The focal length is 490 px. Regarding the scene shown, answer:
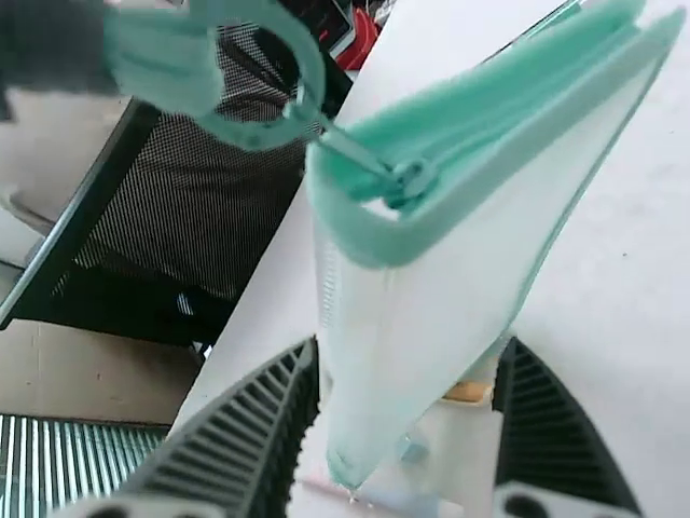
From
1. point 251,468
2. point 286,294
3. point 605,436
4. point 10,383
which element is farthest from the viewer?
point 10,383

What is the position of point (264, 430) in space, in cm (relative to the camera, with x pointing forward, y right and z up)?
(9.6, -1.6, -3.3)

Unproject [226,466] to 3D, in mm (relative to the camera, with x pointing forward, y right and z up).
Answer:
(88, -22, -37)

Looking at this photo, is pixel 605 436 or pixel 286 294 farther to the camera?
pixel 286 294

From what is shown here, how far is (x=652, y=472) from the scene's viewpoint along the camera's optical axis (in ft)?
0.68

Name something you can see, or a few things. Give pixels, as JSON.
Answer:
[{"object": "mesh chair", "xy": [182, 194]}]

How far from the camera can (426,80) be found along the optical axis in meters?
0.41

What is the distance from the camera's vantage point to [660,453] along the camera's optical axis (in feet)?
0.69

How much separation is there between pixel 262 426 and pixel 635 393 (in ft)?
0.65

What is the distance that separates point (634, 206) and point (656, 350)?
7.4cm

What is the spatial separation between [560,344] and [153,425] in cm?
105.5

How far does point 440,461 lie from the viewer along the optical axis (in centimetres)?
28.7

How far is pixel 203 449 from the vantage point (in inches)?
3.59

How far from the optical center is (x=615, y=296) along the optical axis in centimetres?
24.5

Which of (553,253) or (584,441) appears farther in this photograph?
(553,253)

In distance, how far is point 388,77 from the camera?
45.7 cm

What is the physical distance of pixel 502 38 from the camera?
36.1 centimetres

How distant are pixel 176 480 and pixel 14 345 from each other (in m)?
1.24
